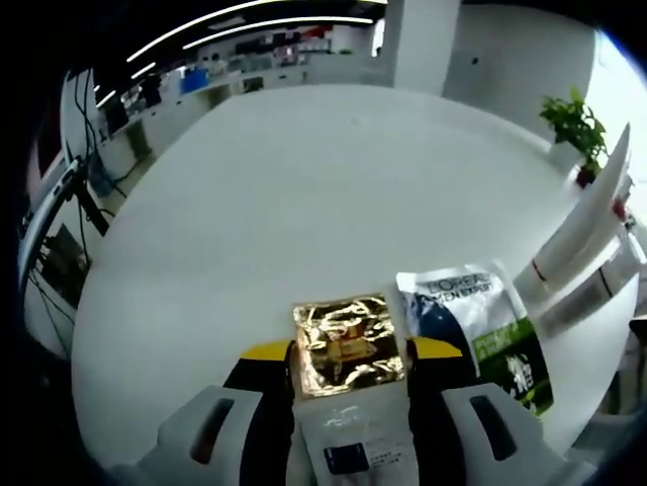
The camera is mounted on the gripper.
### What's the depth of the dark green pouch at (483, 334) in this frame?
12.4cm.

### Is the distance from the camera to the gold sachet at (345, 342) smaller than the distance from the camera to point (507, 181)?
Yes.

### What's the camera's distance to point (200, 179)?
23.8cm.

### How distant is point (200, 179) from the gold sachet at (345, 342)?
27.6cm.

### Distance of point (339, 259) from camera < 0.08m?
No.

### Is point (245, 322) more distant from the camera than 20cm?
No.

